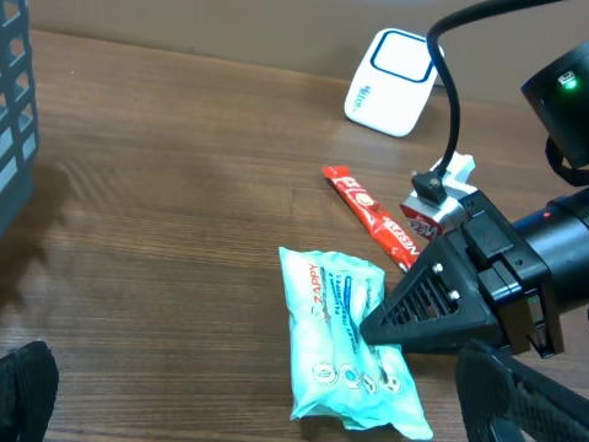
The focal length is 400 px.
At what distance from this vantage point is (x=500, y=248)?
0.21 m

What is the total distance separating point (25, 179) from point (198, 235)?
13.4 centimetres

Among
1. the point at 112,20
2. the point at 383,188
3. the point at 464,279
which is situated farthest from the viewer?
the point at 112,20

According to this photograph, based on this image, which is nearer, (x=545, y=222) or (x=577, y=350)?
(x=545, y=222)

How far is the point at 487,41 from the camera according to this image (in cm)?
59.4

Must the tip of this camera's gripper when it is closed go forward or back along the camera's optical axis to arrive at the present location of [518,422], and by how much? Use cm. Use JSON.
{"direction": "back", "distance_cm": 1.7}

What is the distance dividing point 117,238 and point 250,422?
0.17m

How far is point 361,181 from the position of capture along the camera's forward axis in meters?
0.42

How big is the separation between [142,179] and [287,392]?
220 mm

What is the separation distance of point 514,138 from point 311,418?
1.685ft

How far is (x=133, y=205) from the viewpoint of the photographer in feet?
1.05

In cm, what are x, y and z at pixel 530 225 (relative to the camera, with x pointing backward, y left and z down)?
(-22.7, -12.8, 0.2)

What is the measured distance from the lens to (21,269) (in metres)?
0.25

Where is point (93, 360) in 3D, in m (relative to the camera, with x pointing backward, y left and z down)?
(-0.223, 0.118, 0.082)

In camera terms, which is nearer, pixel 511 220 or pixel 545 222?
pixel 545 222

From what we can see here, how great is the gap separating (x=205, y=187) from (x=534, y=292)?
0.26 metres

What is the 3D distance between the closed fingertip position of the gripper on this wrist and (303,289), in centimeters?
16.0

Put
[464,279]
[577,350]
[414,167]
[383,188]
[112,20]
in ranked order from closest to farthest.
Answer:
[464,279] < [577,350] < [383,188] < [414,167] < [112,20]

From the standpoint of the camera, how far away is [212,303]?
0.27 meters

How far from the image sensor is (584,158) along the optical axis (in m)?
0.21

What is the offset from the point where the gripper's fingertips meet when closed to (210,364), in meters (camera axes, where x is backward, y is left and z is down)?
(-0.145, 0.043, 0.054)

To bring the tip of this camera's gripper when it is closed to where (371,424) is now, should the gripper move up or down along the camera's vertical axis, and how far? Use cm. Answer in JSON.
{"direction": "down", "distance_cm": 7.5}

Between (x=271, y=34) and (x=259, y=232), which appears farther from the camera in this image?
(x=271, y=34)

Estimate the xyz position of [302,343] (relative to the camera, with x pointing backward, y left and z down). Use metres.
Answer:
(-0.227, -0.004, 0.069)

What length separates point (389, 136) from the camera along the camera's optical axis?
19.88 inches

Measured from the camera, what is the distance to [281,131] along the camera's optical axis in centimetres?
45.7

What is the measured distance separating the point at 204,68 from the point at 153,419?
457 mm
